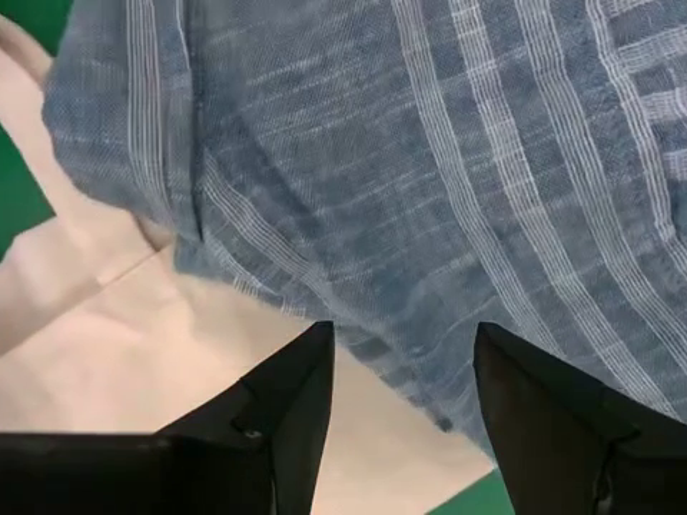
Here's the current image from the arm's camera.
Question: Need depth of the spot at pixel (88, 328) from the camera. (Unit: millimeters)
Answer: About 185 mm

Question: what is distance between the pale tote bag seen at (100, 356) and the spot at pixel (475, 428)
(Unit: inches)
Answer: About 5.9 in

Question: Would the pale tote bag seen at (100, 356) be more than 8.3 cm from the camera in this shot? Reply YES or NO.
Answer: YES

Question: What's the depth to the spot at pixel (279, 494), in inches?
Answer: About 2.5 in

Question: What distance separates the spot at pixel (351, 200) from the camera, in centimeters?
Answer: About 16.5 cm

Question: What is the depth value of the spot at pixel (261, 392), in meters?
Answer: About 0.069 m

